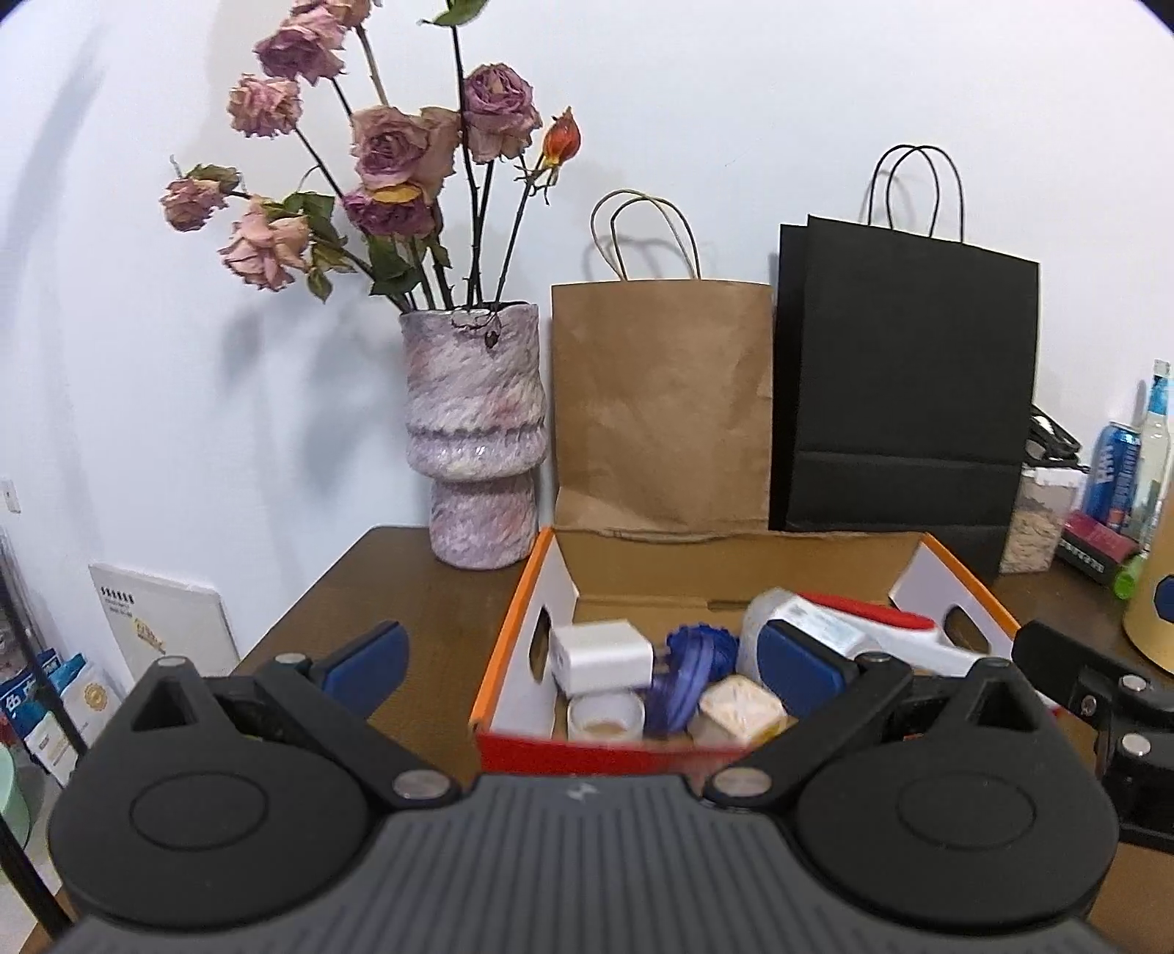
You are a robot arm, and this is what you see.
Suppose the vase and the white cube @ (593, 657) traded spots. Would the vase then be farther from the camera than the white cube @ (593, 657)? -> no
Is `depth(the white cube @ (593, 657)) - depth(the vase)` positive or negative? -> negative
